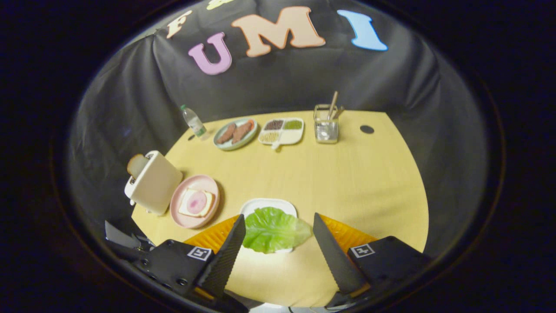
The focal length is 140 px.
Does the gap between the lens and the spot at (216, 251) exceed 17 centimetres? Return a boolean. false
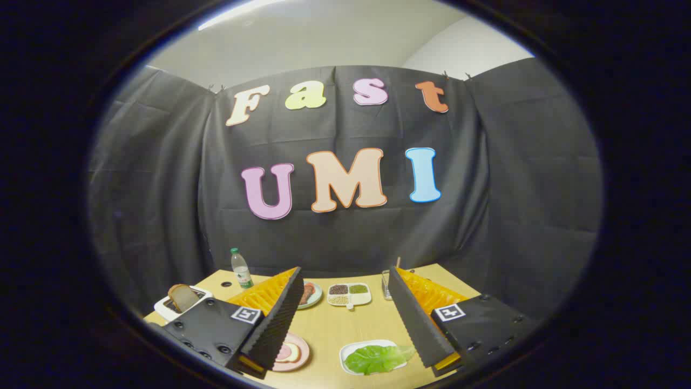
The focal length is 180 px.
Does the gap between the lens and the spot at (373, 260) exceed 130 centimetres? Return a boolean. false
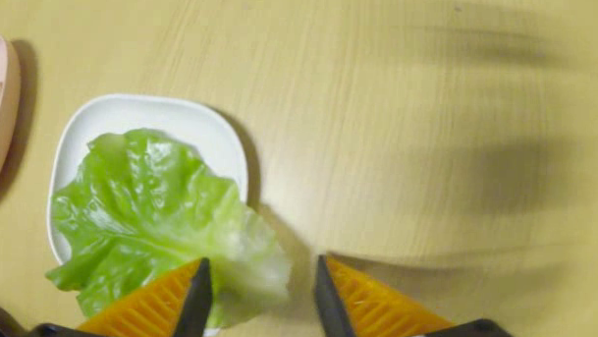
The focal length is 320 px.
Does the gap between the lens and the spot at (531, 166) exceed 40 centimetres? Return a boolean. false
